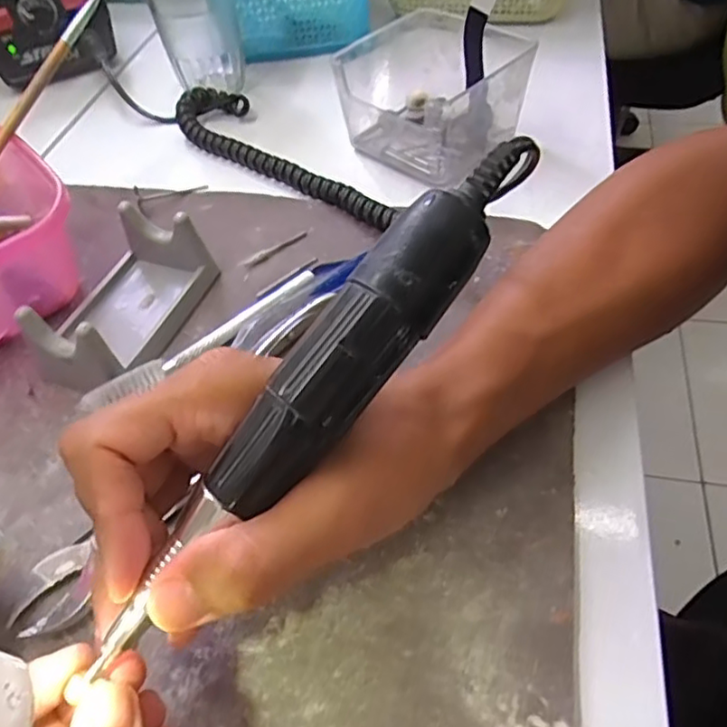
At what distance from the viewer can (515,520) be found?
9.81 inches

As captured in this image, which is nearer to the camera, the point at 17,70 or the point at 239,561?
the point at 239,561

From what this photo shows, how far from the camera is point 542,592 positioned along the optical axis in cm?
23.1

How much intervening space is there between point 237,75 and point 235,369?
379 mm

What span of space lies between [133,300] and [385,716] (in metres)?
0.24

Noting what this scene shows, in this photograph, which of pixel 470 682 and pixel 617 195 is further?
pixel 617 195

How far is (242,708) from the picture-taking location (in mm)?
213

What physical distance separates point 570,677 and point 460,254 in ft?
0.48

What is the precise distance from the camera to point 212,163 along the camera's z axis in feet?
1.43

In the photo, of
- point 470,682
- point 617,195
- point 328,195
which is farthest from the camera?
point 328,195

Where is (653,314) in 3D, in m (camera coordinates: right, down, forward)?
(0.128, -0.022, 0.279)

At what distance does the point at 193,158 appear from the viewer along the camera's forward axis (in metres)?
0.44

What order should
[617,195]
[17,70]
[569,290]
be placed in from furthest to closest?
[17,70], [617,195], [569,290]

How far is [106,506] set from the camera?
0.550 ft

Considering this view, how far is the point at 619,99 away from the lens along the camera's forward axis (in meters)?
1.16

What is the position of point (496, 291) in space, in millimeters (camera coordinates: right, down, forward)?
(56, -30, 266)

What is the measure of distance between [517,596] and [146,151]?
0.40 meters

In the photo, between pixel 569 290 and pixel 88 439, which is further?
pixel 569 290

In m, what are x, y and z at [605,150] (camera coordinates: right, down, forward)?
(0.161, -0.142, 0.419)

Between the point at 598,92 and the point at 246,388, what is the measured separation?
386 mm

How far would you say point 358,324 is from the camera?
0.554 ft

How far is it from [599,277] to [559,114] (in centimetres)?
21.7

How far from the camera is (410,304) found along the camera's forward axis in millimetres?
170
